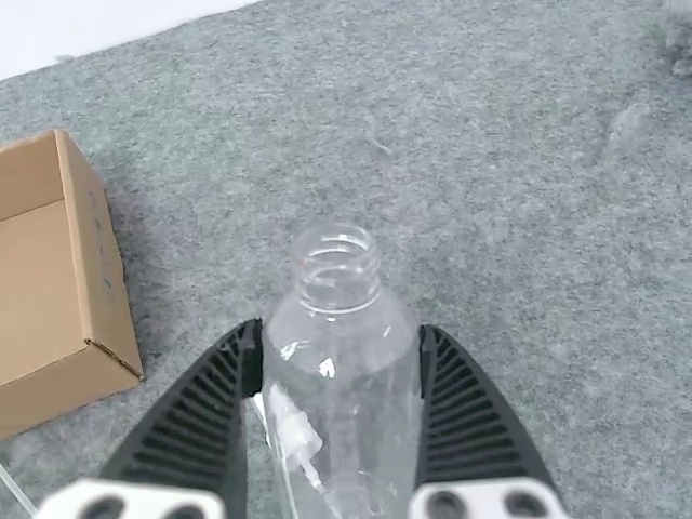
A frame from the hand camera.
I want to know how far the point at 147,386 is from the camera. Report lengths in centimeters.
28.2cm.

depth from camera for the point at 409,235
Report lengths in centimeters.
34.4cm.

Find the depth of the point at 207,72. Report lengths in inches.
18.1in.

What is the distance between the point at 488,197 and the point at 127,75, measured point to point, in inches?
13.8in.

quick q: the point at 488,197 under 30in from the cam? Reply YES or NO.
YES.

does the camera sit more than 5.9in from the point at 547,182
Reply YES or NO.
YES.

